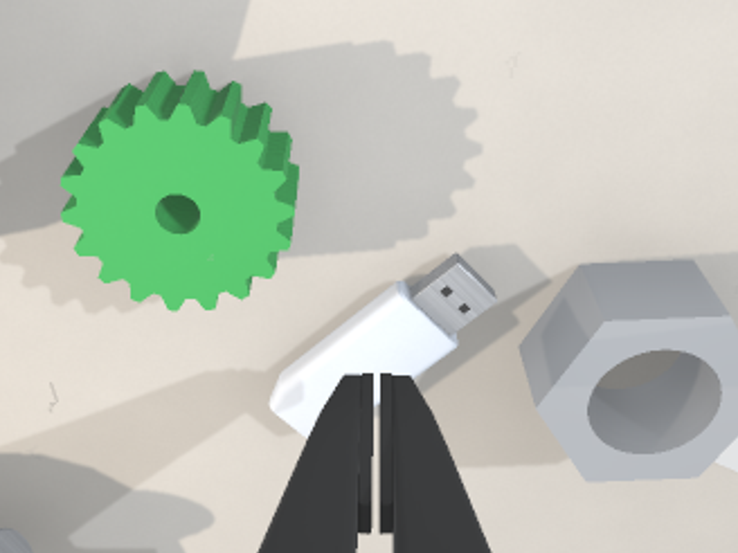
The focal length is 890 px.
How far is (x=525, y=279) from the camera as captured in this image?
17.7cm

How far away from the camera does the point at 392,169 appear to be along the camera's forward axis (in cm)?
16.4

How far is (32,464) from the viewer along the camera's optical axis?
0.655ft

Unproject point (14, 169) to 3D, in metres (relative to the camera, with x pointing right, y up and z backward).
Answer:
(-0.065, 0.020, -0.163)

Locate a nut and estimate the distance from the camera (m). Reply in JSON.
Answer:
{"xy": [658, 410], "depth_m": 0.183}

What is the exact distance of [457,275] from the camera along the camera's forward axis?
16.9 centimetres

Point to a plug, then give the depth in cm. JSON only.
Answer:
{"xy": [385, 340], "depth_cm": 17.5}

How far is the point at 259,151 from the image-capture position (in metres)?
0.144

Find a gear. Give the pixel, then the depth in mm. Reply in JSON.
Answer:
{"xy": [190, 162], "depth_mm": 145}

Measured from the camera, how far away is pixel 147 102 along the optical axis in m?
0.141

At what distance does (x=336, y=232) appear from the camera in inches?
6.73

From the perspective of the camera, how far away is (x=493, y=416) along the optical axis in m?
0.195
